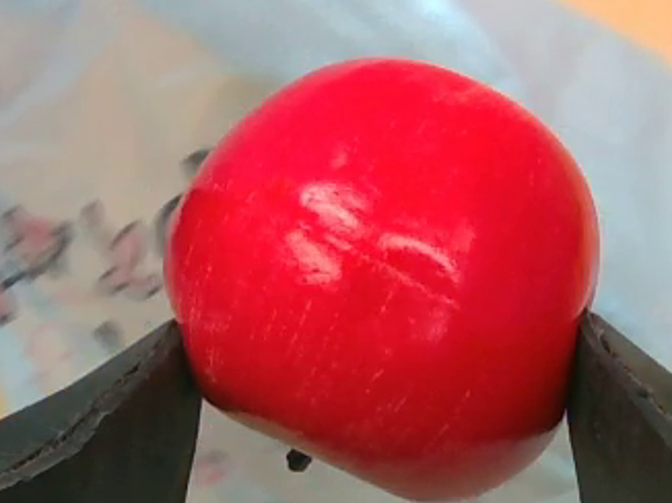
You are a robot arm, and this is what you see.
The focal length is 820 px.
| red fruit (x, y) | (382, 266) |
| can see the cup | N. |
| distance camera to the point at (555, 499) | 31.9cm. |
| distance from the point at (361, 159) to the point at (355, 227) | 1.1cm. |
